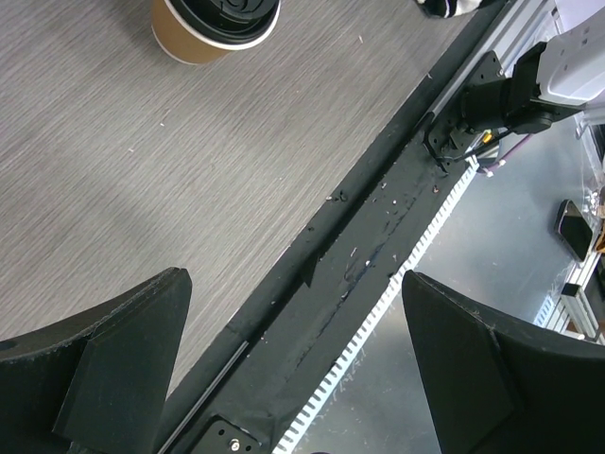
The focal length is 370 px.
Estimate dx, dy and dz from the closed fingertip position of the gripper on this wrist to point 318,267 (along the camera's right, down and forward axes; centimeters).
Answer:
(2.0, 2.5, 27.4)

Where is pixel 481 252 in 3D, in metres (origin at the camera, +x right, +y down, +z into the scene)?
(0.283, 0.037, 0.587)

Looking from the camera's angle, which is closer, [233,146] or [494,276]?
[233,146]

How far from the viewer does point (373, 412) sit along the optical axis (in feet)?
1.606

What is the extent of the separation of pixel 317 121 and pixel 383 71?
0.119 metres

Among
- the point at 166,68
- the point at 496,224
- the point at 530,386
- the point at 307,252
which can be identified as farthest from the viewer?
the point at 496,224

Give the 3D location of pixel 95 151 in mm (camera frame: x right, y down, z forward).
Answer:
(-168, -62, 297)

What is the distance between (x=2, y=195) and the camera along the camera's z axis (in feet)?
0.878

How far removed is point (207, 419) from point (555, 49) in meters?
0.517

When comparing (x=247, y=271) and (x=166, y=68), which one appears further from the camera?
(x=247, y=271)

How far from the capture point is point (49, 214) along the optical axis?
284mm

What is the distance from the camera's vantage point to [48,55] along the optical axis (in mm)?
275

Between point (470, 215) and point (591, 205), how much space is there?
1.402 feet

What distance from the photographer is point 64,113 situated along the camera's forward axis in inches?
11.15

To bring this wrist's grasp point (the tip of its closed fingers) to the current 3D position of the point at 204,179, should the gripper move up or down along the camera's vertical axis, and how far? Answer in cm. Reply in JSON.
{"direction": "up", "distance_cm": 6.5}

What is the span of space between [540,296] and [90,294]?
2.456 ft

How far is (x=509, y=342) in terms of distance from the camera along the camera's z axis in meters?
0.075

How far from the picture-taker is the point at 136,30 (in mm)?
304

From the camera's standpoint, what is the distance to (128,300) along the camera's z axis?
0.104 metres

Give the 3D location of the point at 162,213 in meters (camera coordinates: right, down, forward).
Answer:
(-0.125, -0.014, 0.328)

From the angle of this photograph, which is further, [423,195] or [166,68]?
[423,195]

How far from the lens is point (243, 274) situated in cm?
37.6

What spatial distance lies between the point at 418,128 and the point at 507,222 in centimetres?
25.9

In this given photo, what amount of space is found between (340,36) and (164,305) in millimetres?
389

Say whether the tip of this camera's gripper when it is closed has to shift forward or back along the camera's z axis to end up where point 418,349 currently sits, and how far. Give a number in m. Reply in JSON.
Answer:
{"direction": "back", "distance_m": 0.021}

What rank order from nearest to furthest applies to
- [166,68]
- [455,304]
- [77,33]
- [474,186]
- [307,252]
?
[455,304] → [77,33] → [166,68] → [307,252] → [474,186]

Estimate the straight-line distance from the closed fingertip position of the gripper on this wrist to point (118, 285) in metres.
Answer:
0.228
